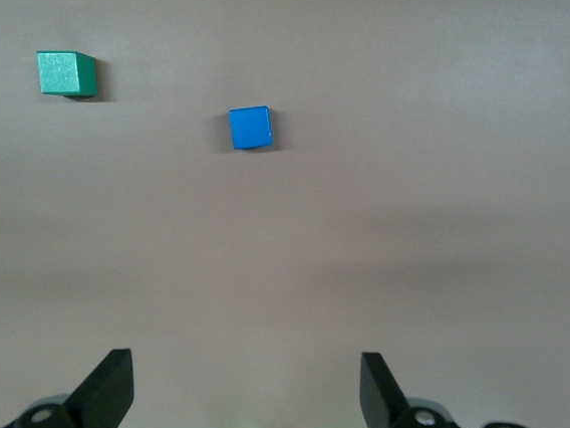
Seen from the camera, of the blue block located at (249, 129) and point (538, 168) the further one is point (538, 168).
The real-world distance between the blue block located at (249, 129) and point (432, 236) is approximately 318mm.
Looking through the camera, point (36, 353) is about 610mm away.
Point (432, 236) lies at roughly 591mm from the camera.
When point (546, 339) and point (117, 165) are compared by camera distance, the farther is point (546, 339).
